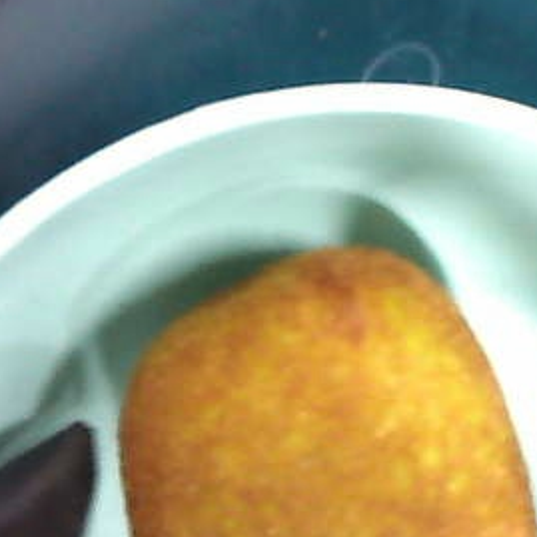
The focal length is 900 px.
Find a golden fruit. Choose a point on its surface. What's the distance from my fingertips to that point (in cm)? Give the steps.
Where the fingertips would meet: at (397, 442), depth ≈ 12.3 cm
Golden fruit: at (332, 478), depth ≈ 11.1 cm
Forward = object depth - fingertip depth = 11.1 - 12.3 = -1.2 cm
Right of the fingertips ≈ -0.8 cm
Down from the fingertips ≈ 0.1 cm
Straight-line distance = √(forward² + right² + down²) = √((-1.2)² + (-0.8)² + 0.1²) = 1.4 cm
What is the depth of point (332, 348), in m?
0.115
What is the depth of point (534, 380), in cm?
14.7
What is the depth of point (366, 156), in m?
0.123
